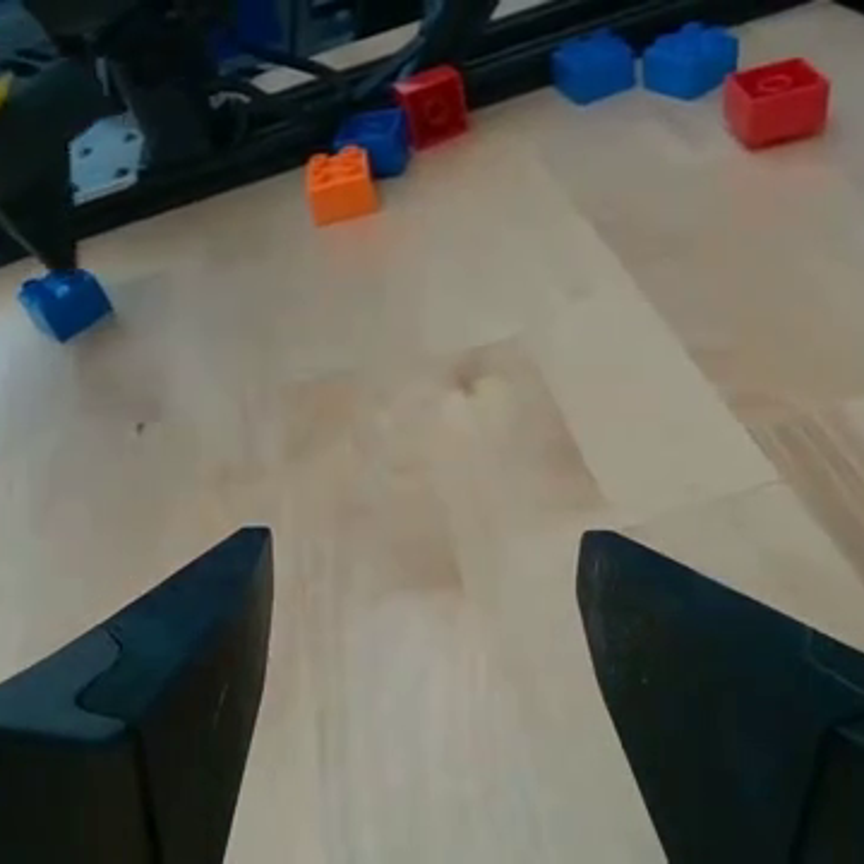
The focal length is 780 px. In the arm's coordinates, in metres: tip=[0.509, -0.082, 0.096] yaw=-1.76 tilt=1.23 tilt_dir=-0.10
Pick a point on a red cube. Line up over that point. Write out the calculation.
Red cube: at (771, 94)
Where the gripper would land: (521, 848)
Offset right in the picture ~ 0.153 m
Offset up in the picture ~ 0.265 m
Picture right, in the arm's axes = (cos(yaw), sin(yaw)) = (cos(-1.76), sin(-1.76)) = (-0.188, -0.982)
Picture up, in the arm's axes = (-sin(yaw), cos(yaw)) = (0.982, -0.188)
Move = offset right * picture right + offset up * picture up = 0.153 * (-0.188, -0.982) + 0.265 * (0.982, -0.188) = (0.231, -0.200) m
Target = tip + move = (0.509, -0.082) + (0.231, -0.200) = (0.740, -0.282) m
Distance to move = sqrt(0.231**2 + (-0.200)**2) = 0.306 m
Lined up before moving (within 0.02 m)? 0.306 >= 0.02, so no
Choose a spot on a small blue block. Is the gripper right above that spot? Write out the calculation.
Small blue block: at (68, 303)
Where the gripper would land: (521, 848)
Offset right in the picture ~ -0.170 m
Offset up in the picture ~ 0.254 m
Picture right, in the arm's axes = (cos(yaw), sin(yaw)) = (cos(-1.76), sin(-1.76)) = (-0.188, -0.982)
Picture up, in the arm's axes = (-sin(yaw), cos(yaw)) = (0.982, -0.188)
Move = offset right * picture right + offset up * picture up = -0.170 * (-0.188, -0.982) + 0.254 * (0.982, -0.188) = (0.281, 0.119) m
Target = tip + move = (0.509, -0.082) + (0.281, 0.119) = (0.790, 0.037) m
Distance to move = sqrt(0.281**2 + 0.119**2) = 0.305 m
Lined up (within 0.02 m)? 0.305 >= 0.02, so no
